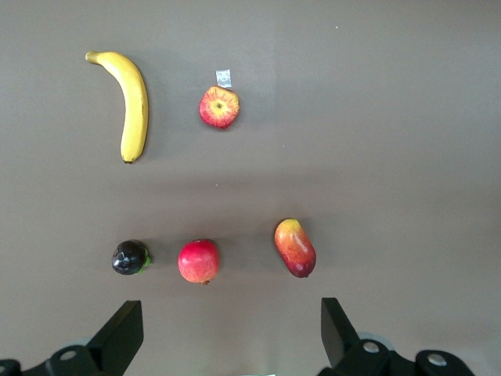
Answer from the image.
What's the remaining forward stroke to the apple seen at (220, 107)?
358 mm
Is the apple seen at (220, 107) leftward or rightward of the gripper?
Left
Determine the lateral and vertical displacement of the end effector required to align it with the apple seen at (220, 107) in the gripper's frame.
Left by 45 mm / up by 171 mm
